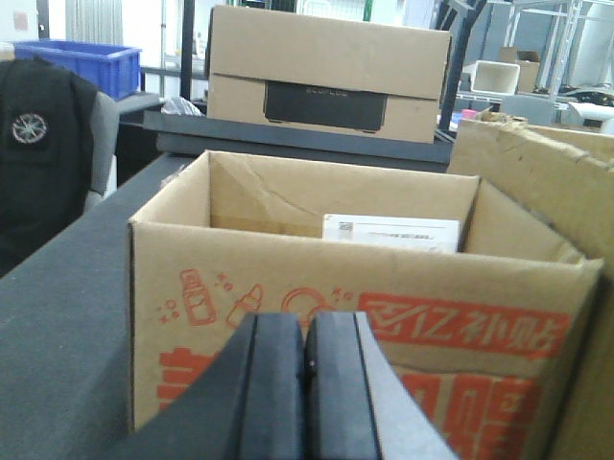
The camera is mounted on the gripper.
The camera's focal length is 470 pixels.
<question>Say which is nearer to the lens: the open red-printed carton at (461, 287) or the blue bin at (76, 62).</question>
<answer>Looks like the open red-printed carton.</answer>
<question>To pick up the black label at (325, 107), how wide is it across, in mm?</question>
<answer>Around 71 mm, I'd say.</answer>
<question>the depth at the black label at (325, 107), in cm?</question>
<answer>Around 93.5 cm.</answer>
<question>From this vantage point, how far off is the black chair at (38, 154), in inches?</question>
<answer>37.5 in or so.</answer>
